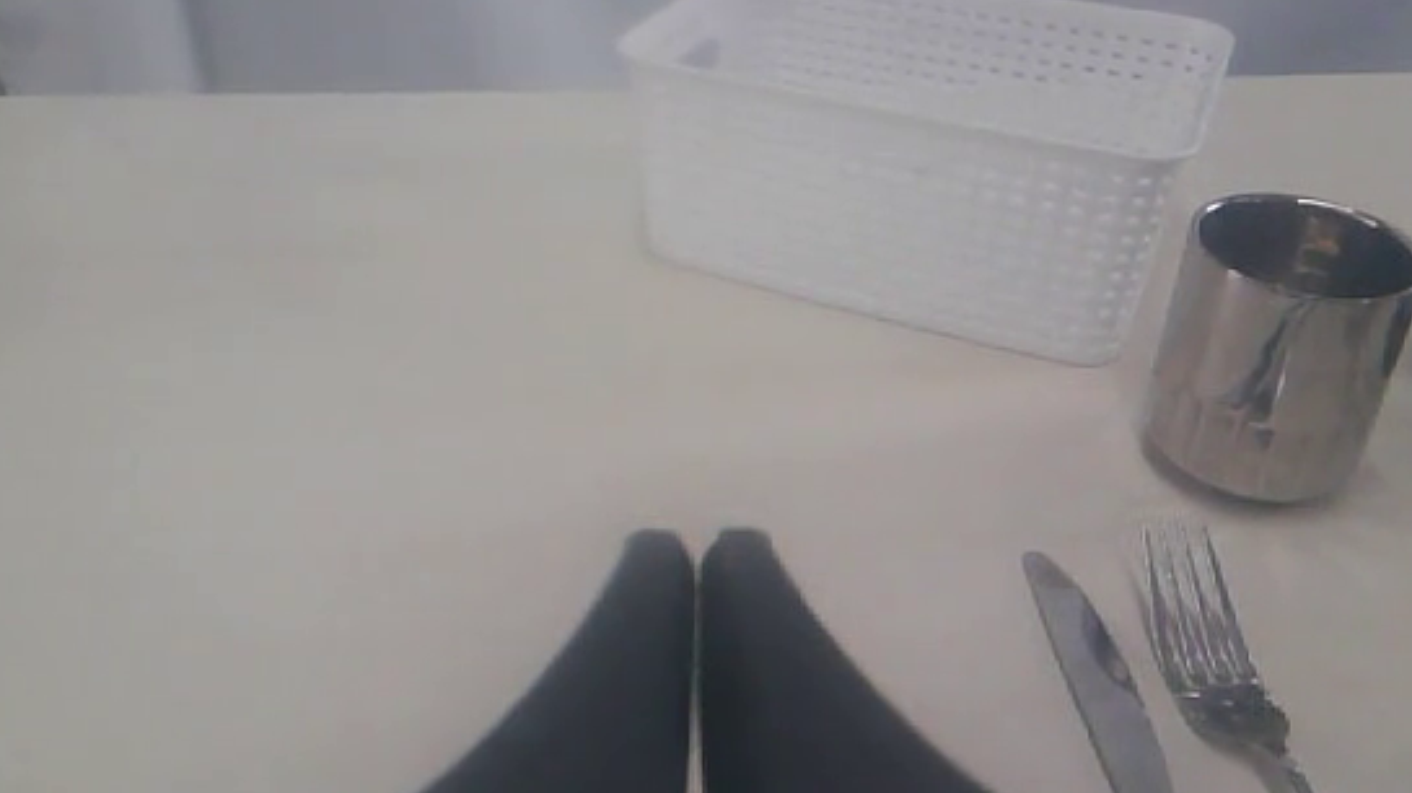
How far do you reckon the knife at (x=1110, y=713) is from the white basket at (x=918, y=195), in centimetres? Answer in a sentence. The direct distance between the knife at (x=1110, y=713) and the white basket at (x=918, y=195) works out to 19.3cm.
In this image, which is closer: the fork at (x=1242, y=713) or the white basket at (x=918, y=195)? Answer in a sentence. In the comparison between the fork at (x=1242, y=713) and the white basket at (x=918, y=195), the closer to the camera is the fork.
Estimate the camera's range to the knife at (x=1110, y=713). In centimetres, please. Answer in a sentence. The knife at (x=1110, y=713) appears at a camera distance of 33.9cm.
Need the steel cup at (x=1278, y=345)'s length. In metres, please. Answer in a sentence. The longest visible dimension of the steel cup at (x=1278, y=345) is 0.102m.
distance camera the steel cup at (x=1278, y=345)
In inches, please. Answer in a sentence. Relative to the camera, the steel cup at (x=1278, y=345) sits at a depth of 14.8in.
